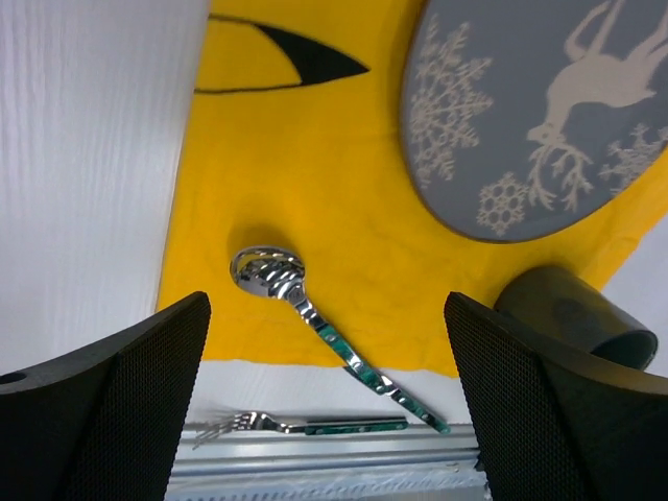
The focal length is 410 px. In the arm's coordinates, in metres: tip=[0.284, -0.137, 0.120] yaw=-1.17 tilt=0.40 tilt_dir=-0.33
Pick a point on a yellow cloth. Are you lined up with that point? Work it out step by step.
Yellow cloth: pixel (297, 169)
Going straight down, the gripper lands at: (276, 186)
Gap right in the image ≈ 0.013 m
Gap up in the image ≈ 0.010 m
Image right, in the arm's axes = (cos(yaw), sin(yaw)) = (cos(-1.17), sin(-1.17)) = (0.390, -0.921)
Image up, in the arm's axes = (-sin(yaw), cos(yaw)) = (0.921, 0.390)
Move = gap right · image right + gap up · image up = 0.013 · (0.390, -0.921) + 0.010 · (0.921, 0.390) = (0.014, -0.008) m
Goal = tip + move = (0.284, -0.137) + (0.014, -0.008) = (0.298, -0.145) m
Length of the move = √(0.014² + (-0.008)²) = 0.016 m
Lined up (within 0.02 m)? 0.016 < 0.02, so yes
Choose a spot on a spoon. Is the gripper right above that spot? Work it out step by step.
Spoon: pixel (267, 271)
Going straight down, the gripper lands at: (276, 186)
Gap right in the image ≈ -0.011 m
Gap up in the image ≈ -0.046 m
Image right, in the arm's axes = (cos(yaw), sin(yaw)) = (cos(-1.17), sin(-1.17)) = (0.390, -0.921)
Image up, in the arm's axes = (-sin(yaw), cos(yaw)) = (0.921, 0.390)
Move = gap right · image right + gap up · image up = -0.011 · (0.390, -0.921) + (-0.046) · (0.921, 0.390) = (-0.047, -0.008) m
Goal = tip + move = (0.284, -0.137) + (-0.047, -0.008) = (0.237, -0.145) m
Length of the move = √((-0.047)² + (-0.008)²) = 0.048 m
Lined up (within 0.02 m)? 0.048 ≥ 0.02, so no
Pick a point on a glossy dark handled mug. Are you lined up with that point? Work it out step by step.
Glossy dark handled mug: pixel (546, 297)
Going straight down, the gripper lands at: (276, 186)
Gap right in the image ≈ 0.200 m
Gap up in the image ≈ -0.105 m
Image right, in the arm's axes = (cos(yaw), sin(yaw)) = (cos(-1.17), sin(-1.17)) = (0.390, -0.921)
Image up, in the arm's axes = (-sin(yaw), cos(yaw)) = (0.921, 0.390)
Move = gap right · image right + gap up · image up = 0.200 · (0.390, -0.921) + (-0.105) · (0.921, 0.390) = (-0.019, -0.225) m
Goal = tip + move = (0.284, -0.137) + (-0.019, -0.225) = (0.265, -0.362) m
Length of the move = √((-0.019)² + (-0.225)²) = 0.226 m
Lined up (within 0.02 m)? 0.226 ≥ 0.02, so no
